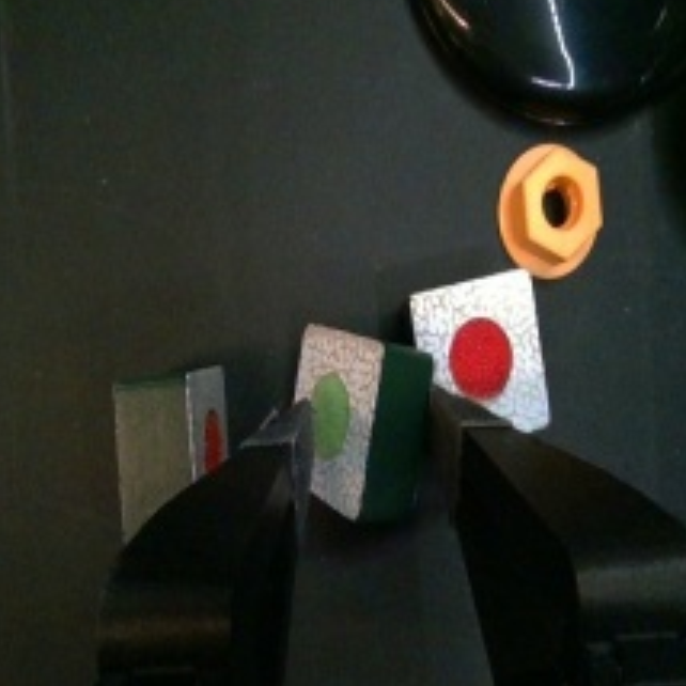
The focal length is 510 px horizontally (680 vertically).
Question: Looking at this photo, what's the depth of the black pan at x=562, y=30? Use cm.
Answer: 15.9 centimetres.

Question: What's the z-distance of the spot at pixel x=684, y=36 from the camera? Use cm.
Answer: About 15.7 centimetres.

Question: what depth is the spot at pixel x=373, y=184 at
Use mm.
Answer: 168 millimetres.

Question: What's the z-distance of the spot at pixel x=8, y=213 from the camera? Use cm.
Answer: 16.7 centimetres, roughly.

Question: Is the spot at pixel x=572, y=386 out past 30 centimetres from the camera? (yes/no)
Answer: no

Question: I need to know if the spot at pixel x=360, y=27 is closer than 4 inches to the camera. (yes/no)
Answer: no

